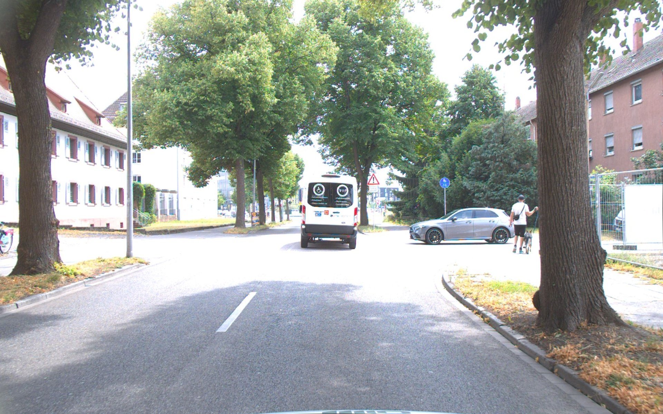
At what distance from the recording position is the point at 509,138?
34450 millimetres

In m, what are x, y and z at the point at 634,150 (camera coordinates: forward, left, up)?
(35.26, -18.79, 3.19)

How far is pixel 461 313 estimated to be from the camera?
807cm

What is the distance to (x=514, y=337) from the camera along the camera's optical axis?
6.48 meters

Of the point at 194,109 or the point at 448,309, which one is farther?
the point at 194,109

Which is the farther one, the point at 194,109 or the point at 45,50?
the point at 194,109

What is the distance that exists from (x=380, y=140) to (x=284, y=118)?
272 inches

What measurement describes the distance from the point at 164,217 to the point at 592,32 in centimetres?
5994

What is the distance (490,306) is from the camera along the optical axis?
8.19 meters

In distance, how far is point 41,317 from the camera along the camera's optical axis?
7.90 meters

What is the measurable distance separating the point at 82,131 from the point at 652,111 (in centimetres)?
3790

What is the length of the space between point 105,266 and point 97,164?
3374 cm

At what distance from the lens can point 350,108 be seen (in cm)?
4399

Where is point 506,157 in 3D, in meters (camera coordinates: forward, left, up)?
(34.25, -10.42, 2.71)

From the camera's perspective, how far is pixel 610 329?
5874mm

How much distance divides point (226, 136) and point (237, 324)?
1071 inches

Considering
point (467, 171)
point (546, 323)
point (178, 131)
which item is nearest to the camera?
point (546, 323)

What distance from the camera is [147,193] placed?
5604 centimetres

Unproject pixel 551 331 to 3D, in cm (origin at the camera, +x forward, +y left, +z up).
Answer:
(616, -237, -134)

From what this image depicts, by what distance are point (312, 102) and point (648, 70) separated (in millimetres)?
20973

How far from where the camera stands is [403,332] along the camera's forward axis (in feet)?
22.2

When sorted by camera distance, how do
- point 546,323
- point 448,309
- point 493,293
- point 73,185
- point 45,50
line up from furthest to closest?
1. point 73,185
2. point 45,50
3. point 493,293
4. point 448,309
5. point 546,323

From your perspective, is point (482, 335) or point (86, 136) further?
point (86, 136)
